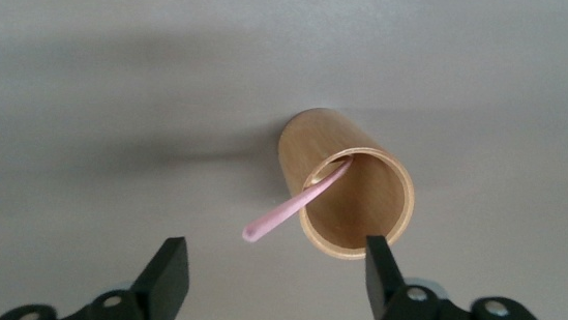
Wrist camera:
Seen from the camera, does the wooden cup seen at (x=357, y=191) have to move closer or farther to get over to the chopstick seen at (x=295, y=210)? closer
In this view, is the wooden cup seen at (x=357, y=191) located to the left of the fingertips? no
